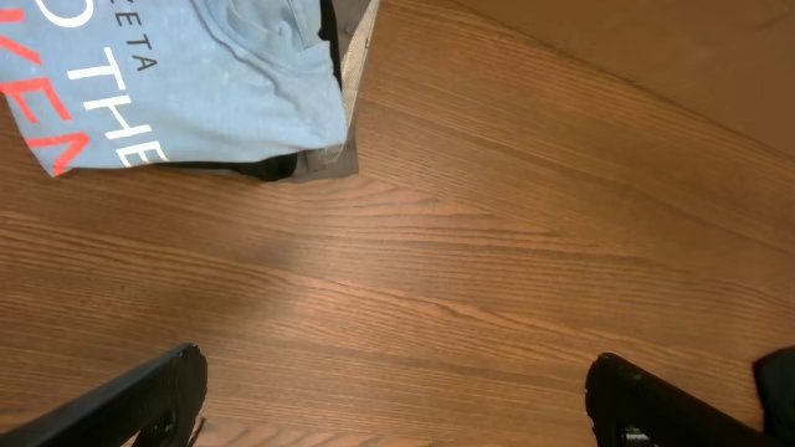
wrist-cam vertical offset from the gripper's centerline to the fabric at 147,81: up by 37 mm
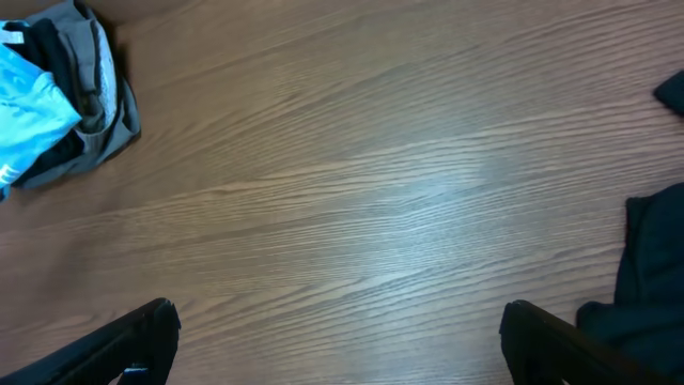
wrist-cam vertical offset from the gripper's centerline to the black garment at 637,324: down by 192 mm
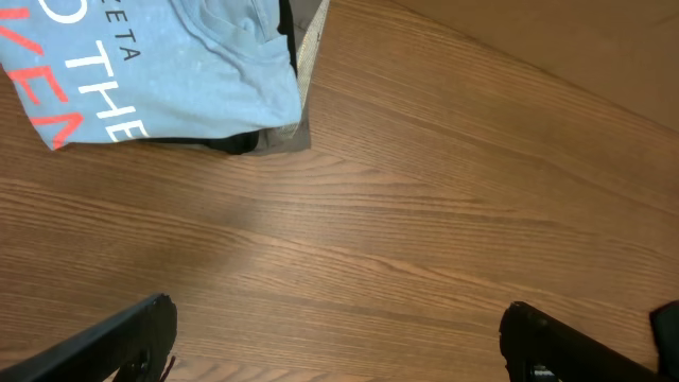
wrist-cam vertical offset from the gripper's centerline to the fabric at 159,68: up by 37 mm
